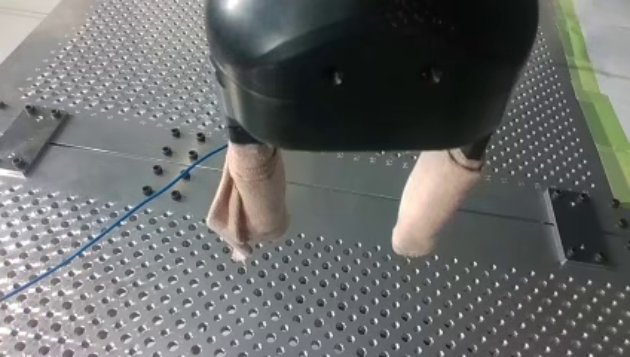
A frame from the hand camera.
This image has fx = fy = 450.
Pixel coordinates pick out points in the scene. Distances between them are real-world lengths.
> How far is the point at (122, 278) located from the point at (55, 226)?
about 0.094 m
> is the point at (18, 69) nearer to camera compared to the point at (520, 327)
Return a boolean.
false
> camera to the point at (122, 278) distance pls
about 0.417 m
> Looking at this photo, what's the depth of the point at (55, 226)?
about 0.444 m
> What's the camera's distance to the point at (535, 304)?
about 0.444 m
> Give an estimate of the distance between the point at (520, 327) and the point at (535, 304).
about 0.034 m
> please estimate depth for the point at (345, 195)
about 0.505 m
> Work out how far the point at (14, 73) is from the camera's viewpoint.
about 0.575 m
